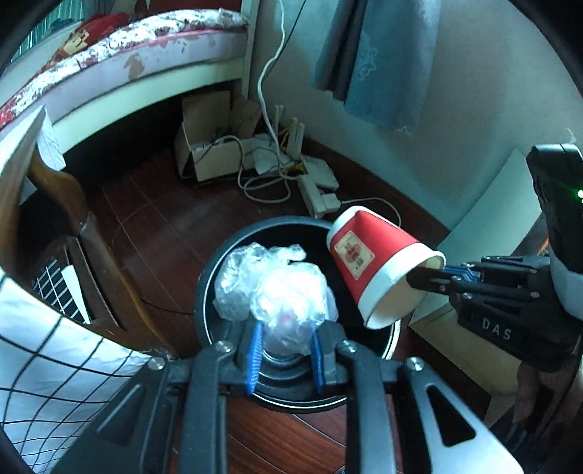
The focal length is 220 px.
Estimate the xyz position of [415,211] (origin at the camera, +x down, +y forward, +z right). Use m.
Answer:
(-0.124, 0.642, 0.436)

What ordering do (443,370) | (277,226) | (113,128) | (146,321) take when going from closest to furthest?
1. (277,226)
2. (146,321)
3. (443,370)
4. (113,128)

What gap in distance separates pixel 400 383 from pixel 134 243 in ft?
2.113

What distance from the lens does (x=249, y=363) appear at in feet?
0.240

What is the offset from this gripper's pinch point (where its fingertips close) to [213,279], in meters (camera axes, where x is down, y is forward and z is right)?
(0.000, 0.114, -0.081)

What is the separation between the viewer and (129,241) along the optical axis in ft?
1.693

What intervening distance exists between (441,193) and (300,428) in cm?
73.0

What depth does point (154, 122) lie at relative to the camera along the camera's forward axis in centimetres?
67.4

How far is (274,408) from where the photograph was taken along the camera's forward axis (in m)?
0.170

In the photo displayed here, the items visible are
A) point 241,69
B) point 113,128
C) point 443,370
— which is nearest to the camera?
point 443,370

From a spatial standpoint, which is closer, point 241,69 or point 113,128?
point 113,128

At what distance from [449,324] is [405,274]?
43.0cm

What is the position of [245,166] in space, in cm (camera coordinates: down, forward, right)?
(-26.5, 67.7, -12.6)

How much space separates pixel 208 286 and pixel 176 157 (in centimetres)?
64.3

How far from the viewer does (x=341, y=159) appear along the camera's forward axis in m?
0.726

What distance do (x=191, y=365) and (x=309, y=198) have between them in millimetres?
570

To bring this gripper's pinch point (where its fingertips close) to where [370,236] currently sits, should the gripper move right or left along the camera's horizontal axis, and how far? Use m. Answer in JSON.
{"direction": "right", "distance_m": 0.061}

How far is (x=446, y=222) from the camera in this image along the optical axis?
58.8 cm

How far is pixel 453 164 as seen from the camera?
469 millimetres

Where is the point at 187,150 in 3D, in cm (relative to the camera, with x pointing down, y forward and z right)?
(-30.4, 59.7, -30.1)

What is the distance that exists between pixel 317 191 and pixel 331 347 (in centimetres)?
57.1

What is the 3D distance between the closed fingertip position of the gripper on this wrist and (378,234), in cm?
8.0

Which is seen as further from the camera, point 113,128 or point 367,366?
point 113,128

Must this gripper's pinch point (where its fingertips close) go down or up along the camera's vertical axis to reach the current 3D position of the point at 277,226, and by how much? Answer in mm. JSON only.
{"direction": "up", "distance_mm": 64}

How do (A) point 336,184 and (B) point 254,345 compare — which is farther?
(A) point 336,184

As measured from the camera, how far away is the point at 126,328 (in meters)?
0.314

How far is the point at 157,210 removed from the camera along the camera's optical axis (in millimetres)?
585
